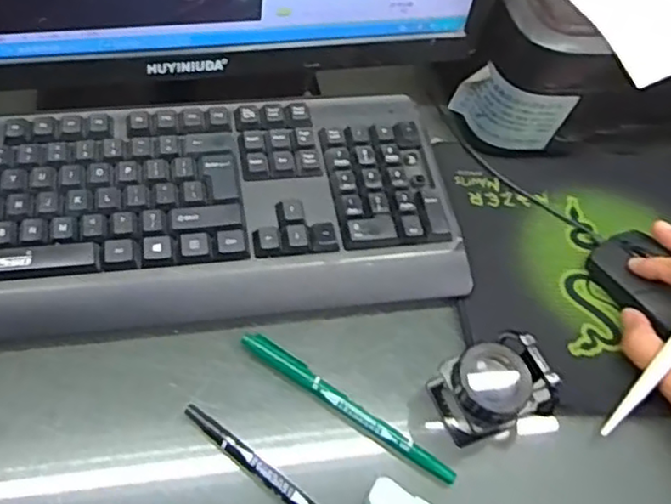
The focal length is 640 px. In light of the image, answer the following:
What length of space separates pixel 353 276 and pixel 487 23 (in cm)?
21.1

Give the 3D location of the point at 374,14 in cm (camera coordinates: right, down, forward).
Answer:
(2.8, -16.7, 44.0)

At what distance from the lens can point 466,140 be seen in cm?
53.6

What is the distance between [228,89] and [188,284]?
173mm

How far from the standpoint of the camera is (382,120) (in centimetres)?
47.9

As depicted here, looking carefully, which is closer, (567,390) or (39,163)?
(39,163)

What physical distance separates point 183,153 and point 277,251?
9.4 cm

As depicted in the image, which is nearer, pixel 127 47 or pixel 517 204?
pixel 127 47

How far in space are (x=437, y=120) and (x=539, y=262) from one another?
0.139 metres

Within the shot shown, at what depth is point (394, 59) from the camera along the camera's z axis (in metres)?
0.480

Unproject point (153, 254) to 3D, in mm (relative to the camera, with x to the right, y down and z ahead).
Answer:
(-116, 1, 400)

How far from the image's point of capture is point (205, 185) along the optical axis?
42.4cm

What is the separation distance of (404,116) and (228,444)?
26.3cm

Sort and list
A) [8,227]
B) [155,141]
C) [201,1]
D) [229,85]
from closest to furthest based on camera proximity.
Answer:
1. [8,227]
2. [155,141]
3. [229,85]
4. [201,1]

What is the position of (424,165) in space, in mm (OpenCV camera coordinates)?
(63, -66, 482)

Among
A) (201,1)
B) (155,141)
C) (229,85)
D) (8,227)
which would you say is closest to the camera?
(8,227)

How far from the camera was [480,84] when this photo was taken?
1.625 ft

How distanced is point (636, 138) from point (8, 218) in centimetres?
48.6

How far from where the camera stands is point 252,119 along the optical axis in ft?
1.486

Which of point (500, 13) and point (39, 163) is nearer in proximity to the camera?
point (39, 163)

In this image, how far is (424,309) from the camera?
448 millimetres

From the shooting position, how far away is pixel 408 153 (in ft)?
1.575

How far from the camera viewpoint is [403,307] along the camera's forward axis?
0.447 meters
